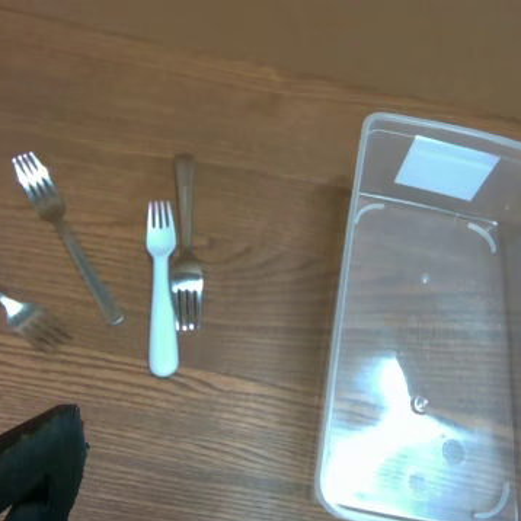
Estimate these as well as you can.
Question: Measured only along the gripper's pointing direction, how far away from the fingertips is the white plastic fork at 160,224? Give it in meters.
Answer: Roughly 0.326 meters ahead of the tips.

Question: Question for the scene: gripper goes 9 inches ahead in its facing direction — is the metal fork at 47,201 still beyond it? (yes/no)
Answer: yes

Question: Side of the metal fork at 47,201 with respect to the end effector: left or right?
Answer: Left, I think.

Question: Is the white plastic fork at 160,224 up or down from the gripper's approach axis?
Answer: Go down.

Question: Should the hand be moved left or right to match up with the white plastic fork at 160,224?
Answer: That's left.

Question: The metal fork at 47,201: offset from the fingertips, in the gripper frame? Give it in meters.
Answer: Shift 0.242 meters to the left, 0.064 meters down and 0.332 meters forward.

